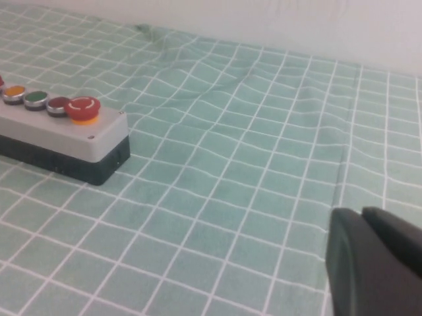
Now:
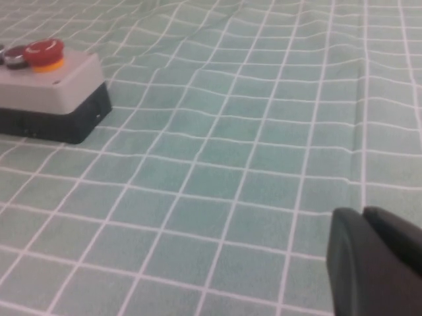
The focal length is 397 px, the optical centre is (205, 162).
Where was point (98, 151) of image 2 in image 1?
[116, 195]
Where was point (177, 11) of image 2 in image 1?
[194, 67]
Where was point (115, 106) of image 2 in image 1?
[132, 154]
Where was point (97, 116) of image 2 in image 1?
[118, 163]
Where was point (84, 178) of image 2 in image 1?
[102, 219]
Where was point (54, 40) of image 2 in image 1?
[92, 99]
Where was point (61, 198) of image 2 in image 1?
[82, 235]
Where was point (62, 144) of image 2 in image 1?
[85, 184]
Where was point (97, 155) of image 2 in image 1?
[114, 199]
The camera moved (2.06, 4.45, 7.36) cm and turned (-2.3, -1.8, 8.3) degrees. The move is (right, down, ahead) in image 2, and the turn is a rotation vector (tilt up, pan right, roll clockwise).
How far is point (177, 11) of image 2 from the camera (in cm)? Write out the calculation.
In image 1: (194, 67)
Lens distortion: small
Without the rotation = (194, 67) rotated by (2.3, 1.8, -8.3) degrees = (191, 52)
Shift in y = 52 - 11 = 41 px
Pixels from centre = 52 - 162 = -110 px
Depth = (focal length · move down - pixels from centre · move ahead) / shift = (397 · 4.45 - (-110) · 7.36) / 41 = (1766.65 - (-809.6)) / 41 = 2576.25 / 41 = 62.8 cm
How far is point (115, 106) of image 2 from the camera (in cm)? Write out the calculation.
In image 1: (132, 154)
Lens distortion: small
Without the rotation = (132, 154) rotated by (2.3, 1.8, -8.3) degrees = (143, 148)
Shift in y = 148 - 106 = 42 px
Pixels from centre = 148 - 162 = -14 px
Depth = (focal length · move down - pixels from centre · move ahead) / shift = (397 · 4.45 - (-14) · 7.36) / 42 = (1766.65 - (-103.04)) / 42 = 1869.69 / 42 = 44.5 cm
